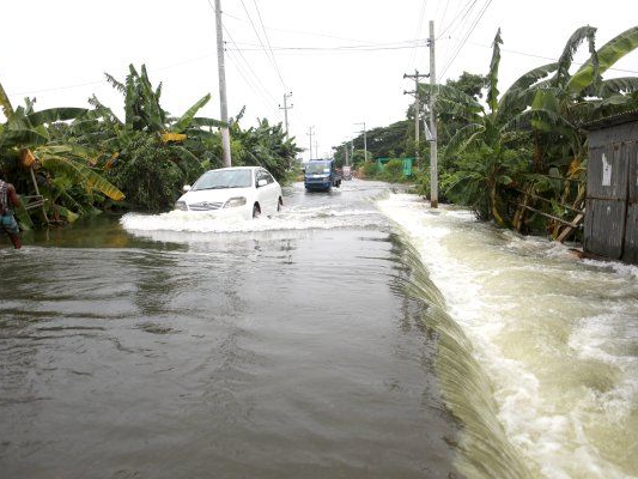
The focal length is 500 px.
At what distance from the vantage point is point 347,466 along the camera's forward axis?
244 cm

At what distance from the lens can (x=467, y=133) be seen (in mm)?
14004

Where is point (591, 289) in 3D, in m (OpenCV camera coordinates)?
(4.08, 0.74, 7.62)

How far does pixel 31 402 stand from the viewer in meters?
3.01

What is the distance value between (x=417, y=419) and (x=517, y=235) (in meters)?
12.1

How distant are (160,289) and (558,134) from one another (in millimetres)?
11052

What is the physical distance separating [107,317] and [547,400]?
3.97m

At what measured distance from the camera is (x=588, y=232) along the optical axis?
10.3 m

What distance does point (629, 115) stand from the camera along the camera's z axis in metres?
8.69

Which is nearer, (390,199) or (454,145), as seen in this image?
(454,145)

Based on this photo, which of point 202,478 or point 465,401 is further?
point 465,401

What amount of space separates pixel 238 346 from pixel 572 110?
1135 centimetres

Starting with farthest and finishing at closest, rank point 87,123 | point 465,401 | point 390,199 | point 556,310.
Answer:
point 390,199, point 87,123, point 556,310, point 465,401

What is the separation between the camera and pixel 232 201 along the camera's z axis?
11925 millimetres

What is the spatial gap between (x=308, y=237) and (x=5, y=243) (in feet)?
21.2

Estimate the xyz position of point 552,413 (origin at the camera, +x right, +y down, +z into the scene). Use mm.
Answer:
(1784, 1332, 3889)

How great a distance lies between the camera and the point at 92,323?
15.0 ft

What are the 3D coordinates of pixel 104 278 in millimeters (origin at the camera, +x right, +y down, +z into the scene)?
(-2816, 511, 6547)

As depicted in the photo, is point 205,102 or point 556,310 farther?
point 205,102

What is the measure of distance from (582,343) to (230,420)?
13.5 ft

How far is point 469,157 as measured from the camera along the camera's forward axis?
15.6 meters

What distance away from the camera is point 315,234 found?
35.7 ft

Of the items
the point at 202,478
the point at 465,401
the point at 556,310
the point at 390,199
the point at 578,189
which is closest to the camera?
the point at 202,478
